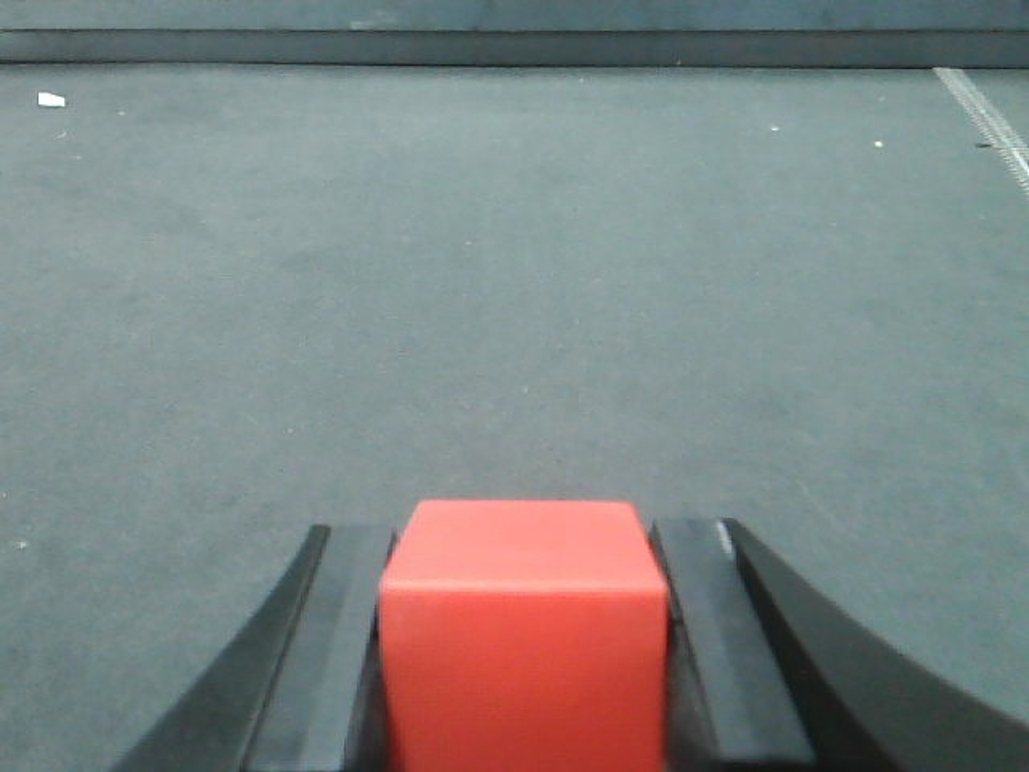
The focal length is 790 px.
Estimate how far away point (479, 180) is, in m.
0.720
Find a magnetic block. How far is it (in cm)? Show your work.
Position in the image: (523, 610)
Endpoints: (380, 636), (666, 636)
Span in the image = 666 − 380 = 286 px
Real span ≈ 3.3 cm
Depth = focal length × real span / span in the image = 790 × 3.3 / 286 = 9.1 cm
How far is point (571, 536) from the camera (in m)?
0.107
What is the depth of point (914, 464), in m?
0.420
